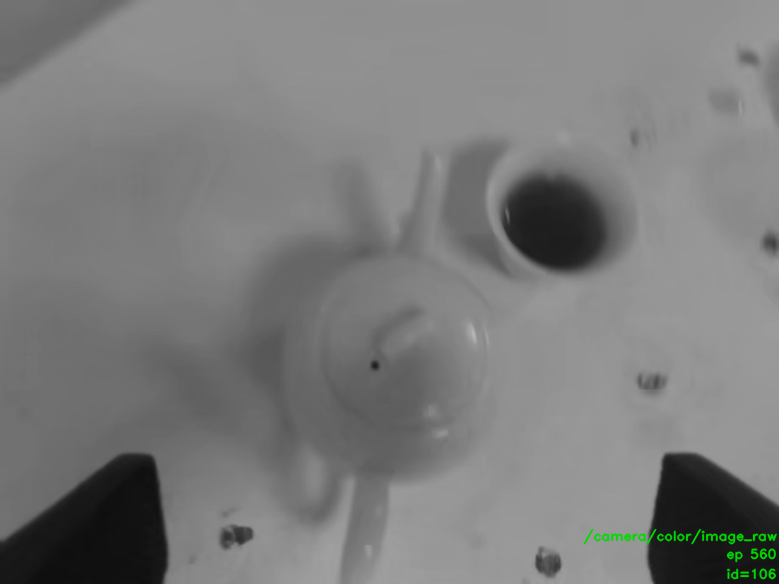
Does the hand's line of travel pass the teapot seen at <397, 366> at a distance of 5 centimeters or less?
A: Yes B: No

A

